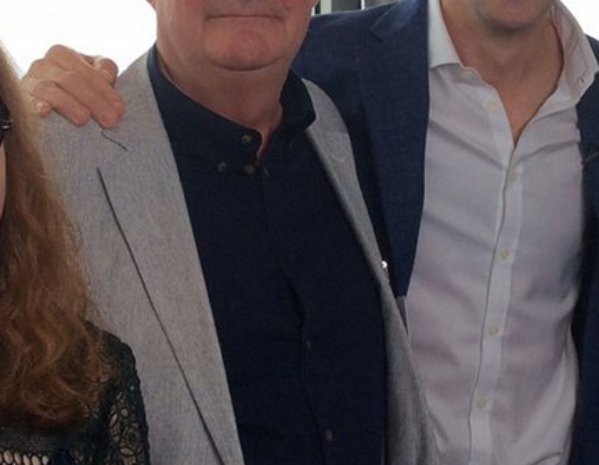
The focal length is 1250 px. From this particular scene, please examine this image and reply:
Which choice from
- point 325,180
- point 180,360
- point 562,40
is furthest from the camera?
point 562,40

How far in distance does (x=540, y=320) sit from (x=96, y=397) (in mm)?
1005

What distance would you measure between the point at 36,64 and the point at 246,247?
1.36 feet

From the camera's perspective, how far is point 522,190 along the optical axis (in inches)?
85.2

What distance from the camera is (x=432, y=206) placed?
85.1 inches

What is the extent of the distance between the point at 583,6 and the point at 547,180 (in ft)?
3.97

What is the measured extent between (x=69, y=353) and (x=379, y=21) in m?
1.08

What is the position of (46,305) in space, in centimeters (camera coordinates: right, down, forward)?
(-28, 8, 141)

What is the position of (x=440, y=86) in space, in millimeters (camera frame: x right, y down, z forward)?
(248, -257, 2201)

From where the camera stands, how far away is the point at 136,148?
1.72 metres

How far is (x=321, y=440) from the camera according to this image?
1793 millimetres

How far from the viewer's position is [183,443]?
5.37 ft

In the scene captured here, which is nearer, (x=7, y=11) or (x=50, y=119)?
(x=50, y=119)

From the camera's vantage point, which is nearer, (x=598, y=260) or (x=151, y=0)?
(x=151, y=0)

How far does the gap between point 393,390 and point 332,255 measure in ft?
0.77

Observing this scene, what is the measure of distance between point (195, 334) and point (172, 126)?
33 cm

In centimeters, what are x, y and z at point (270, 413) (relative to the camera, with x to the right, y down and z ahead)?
(-4, 25, 176)

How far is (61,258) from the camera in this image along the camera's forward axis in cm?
146

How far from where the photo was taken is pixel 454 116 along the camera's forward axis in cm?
219

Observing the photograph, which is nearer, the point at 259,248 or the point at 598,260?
the point at 259,248

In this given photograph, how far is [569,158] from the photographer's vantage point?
7.29 ft

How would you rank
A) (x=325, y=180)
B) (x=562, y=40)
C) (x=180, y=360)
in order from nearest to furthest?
(x=180, y=360) < (x=325, y=180) < (x=562, y=40)

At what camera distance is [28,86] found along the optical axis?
1777 mm
